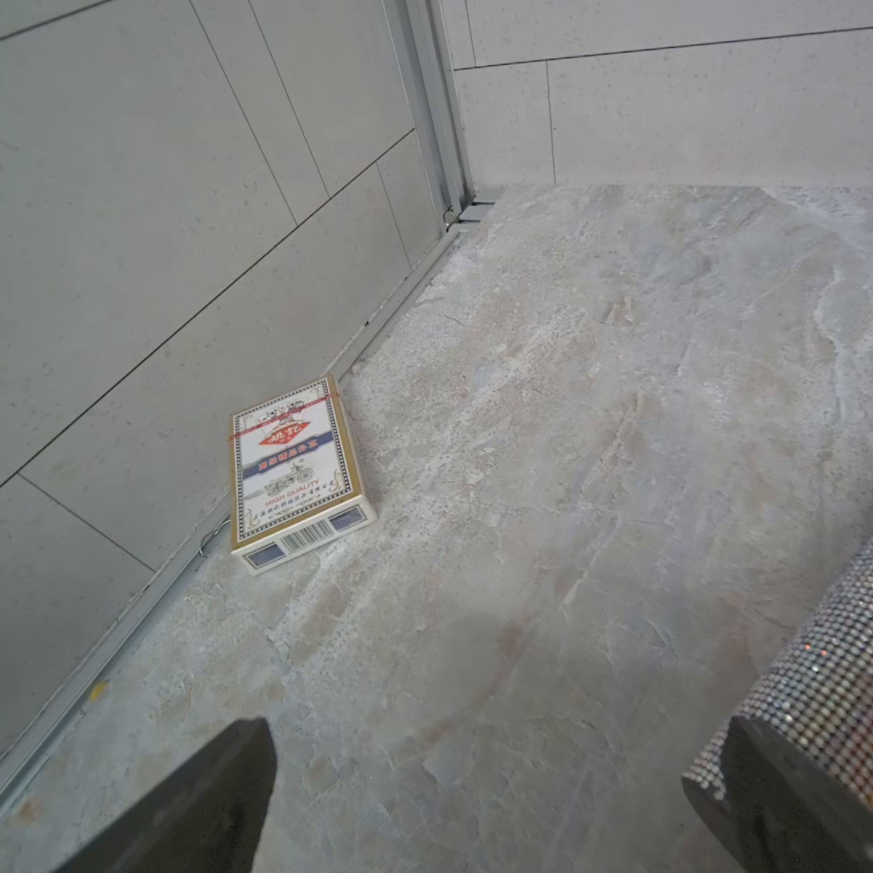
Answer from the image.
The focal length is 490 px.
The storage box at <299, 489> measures 57 millimeters across.
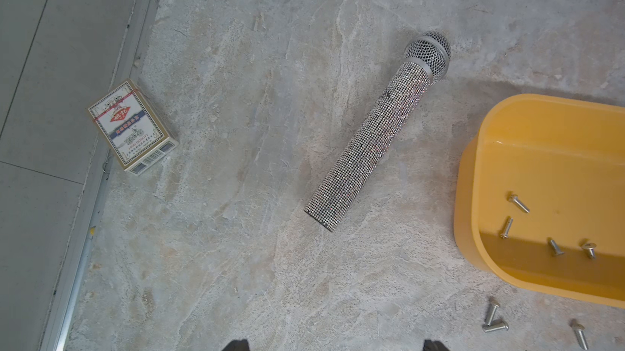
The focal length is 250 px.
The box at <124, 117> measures 56 millimeters across.
